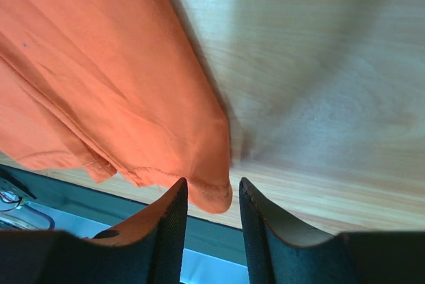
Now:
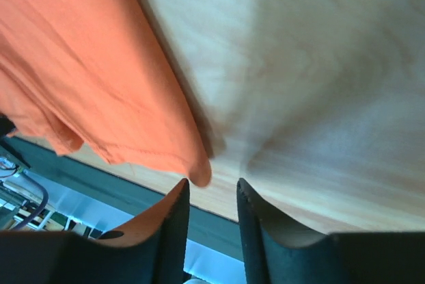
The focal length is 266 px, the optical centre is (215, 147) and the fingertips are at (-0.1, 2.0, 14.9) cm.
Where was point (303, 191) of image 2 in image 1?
[305, 197]
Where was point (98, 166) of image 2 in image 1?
[109, 192]
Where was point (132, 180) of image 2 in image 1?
[144, 202]
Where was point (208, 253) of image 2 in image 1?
[216, 263]
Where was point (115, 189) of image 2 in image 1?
[125, 211]
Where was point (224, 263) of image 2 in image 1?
[231, 271]
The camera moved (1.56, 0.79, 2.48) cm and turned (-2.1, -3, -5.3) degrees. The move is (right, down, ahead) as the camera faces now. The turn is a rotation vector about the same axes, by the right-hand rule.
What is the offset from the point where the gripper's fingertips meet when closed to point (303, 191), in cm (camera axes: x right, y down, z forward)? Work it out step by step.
Same point in image 1: (305, 197)
Lens distortion: small
Corrected for the turn = (305, 197) rotated by (2.1, 3, 5.3) degrees = (315, 197)
Disparity in x = 315 - 303 = 12 px
Pixels from centre = 315 - 215 = 100 px
Depth = (focal length * move right - pixels from centre * move ahead) / disparity = (266 * 1.56 - 100 * 2.48) / 12 = (414.96 - 248) / 12 = 166.96 / 12 = 13.9 cm
Right of the camera = (x - centre x) * depth / focal length = (303 - 215) * 13.9 / 266 = 4.6 cm
Down from the camera = (y - centre y) * depth / focal length = (191 - 147) * 13.9 / 266 = 2.3 cm
Offset = (right, down, depth) - fingertips = (4.6, 2.3, 13.9) - (-0.1, 2.0, 14.9) = (4.7, 0.3, -1.0) cm
Would the fingertips close on that exact spot? maybe
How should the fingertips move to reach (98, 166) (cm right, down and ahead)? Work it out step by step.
Same point in image 1: (109, 192)
Lens distortion: small
Corrected for the turn = (109, 192) rotated by (2.1, 3, 5.3) degrees = (122, 172)
Disparity in x = 122 - 98 = 24 px
Pixels from centre = 122 - 215 = -93 px
Depth = (focal length * move right - pixels from centre * move ahead) / disparity = (266 * 1.56 - (-93) * 2.48) / 24 = (414.96 - (-230.64)) / 24 = 645.6 / 24 = 26.9 cm
Right of the camera ≈ -12.0 cm
Down from the camera ≈ 2.0 cm
Offset = (right, down, depth) - fingertips = (-12.0, 2.0, 26.9) - (-0.1, 2.0, 14.9) = (-11.9, 0.0, 12.0) cm
Would the fingertips close on that exact spot? no
